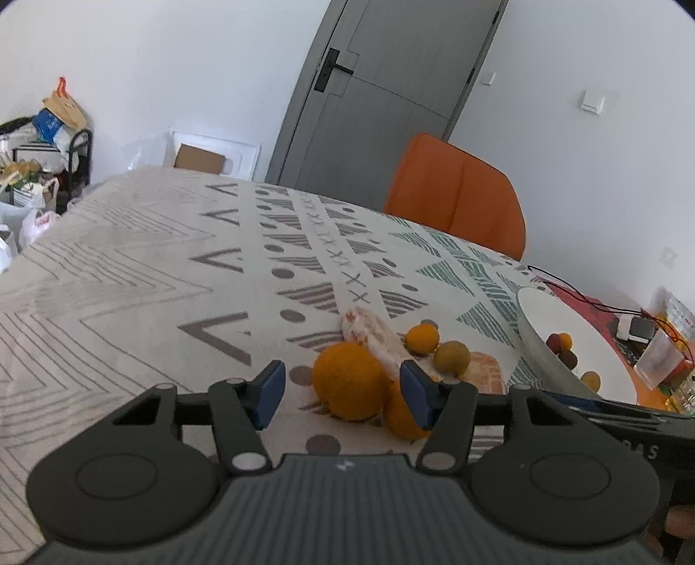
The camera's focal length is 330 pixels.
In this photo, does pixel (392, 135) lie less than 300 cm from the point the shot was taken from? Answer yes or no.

yes

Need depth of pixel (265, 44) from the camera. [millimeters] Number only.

1144

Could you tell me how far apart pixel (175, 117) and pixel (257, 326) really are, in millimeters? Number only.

1547

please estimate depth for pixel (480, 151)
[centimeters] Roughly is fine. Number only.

138

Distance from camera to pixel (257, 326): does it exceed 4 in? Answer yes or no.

yes

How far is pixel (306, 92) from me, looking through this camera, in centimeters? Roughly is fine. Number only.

133

